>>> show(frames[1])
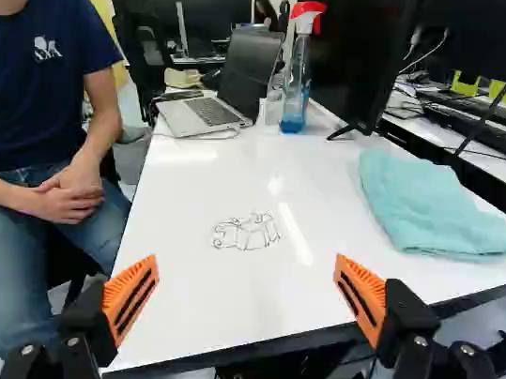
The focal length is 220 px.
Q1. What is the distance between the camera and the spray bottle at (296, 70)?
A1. ~571 mm

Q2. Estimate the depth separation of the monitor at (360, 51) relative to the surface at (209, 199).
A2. ~149 mm

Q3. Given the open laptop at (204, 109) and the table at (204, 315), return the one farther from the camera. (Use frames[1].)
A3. the open laptop

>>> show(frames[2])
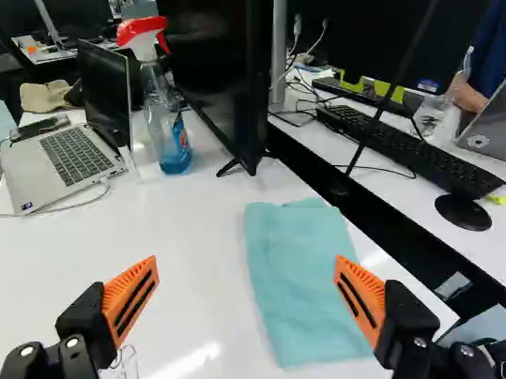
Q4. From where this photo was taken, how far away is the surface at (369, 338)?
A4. ~126 mm

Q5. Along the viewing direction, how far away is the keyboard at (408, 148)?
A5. ~526 mm

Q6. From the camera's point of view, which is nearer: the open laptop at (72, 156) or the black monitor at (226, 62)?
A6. the black monitor

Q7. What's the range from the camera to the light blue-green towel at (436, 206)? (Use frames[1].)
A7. ~357 mm

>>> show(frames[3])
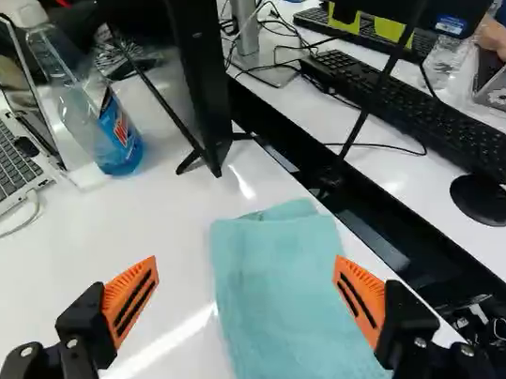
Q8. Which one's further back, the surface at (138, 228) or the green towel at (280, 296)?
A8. the surface at (138, 228)

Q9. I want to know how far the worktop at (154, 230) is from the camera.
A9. ~324 mm

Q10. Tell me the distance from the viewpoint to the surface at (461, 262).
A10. ~298 mm

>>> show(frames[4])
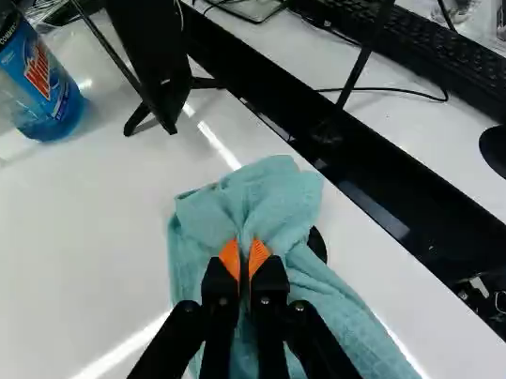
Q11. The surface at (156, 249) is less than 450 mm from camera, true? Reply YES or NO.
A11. YES

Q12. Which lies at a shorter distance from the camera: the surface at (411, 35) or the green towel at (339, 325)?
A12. the green towel at (339, 325)

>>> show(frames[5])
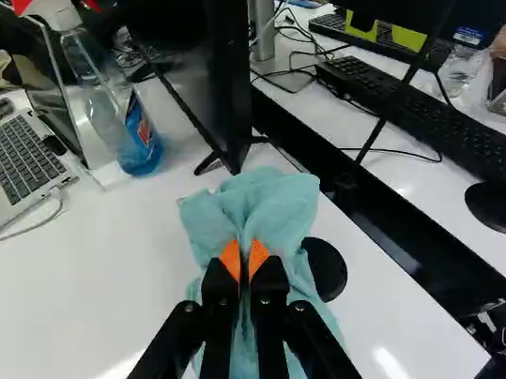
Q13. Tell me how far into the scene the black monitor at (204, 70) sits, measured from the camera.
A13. ~256 mm

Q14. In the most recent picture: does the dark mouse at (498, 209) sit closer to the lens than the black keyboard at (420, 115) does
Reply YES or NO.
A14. YES

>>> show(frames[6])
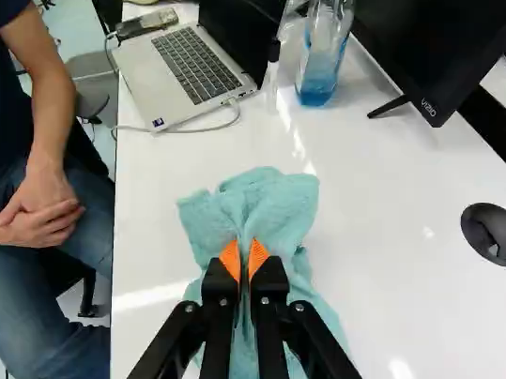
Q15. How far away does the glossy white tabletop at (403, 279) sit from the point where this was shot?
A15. ~269 mm

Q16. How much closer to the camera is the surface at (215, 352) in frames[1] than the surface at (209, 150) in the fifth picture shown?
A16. 252 mm

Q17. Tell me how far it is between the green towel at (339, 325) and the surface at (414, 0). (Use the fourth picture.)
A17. ~575 mm

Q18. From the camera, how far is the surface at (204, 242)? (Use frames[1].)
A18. ~296 mm

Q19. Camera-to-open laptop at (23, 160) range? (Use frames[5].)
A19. ~419 mm

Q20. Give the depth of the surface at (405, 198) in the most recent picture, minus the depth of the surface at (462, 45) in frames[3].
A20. -110 mm

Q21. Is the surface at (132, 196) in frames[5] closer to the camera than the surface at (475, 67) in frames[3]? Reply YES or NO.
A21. YES

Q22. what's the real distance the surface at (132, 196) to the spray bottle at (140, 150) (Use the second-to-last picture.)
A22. ~80 mm

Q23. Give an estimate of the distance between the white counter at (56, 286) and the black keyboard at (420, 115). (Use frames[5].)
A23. ~650 mm

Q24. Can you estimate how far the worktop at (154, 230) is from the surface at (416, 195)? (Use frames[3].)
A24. ~396 mm

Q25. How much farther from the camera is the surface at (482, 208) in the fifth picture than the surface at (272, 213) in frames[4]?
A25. 150 mm

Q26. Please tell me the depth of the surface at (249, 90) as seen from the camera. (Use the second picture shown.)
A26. ~344 mm

